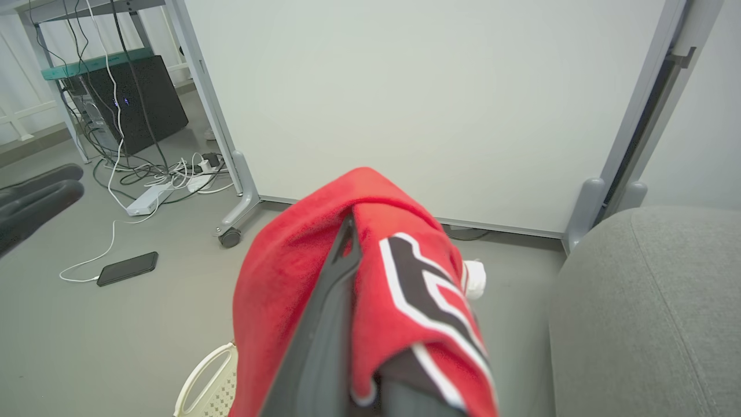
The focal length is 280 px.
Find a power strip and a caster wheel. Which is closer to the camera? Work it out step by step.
Power strip: at (158, 193), depth ≈ 114.9 cm
Caster wheel: at (230, 238), depth ≈ 85.8 cm
Depths: 85.8 < 114.9
Closer: caster wheel
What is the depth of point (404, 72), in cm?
58.9
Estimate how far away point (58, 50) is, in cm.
119.5
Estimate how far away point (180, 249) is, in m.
0.881
